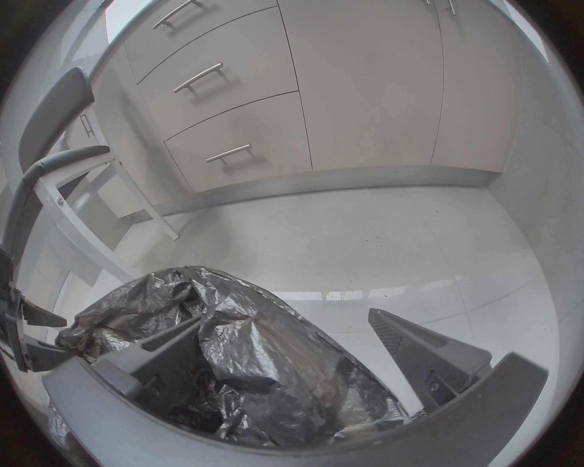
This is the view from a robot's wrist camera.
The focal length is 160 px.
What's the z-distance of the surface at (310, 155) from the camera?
Estimated at 42.1 centimeters.
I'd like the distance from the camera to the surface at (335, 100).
The surface at (335, 100) sits about 30.1 centimeters away.
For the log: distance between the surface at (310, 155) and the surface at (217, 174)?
That's roughly 31.1 centimeters.
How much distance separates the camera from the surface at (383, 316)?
7.5 centimeters, roughly.
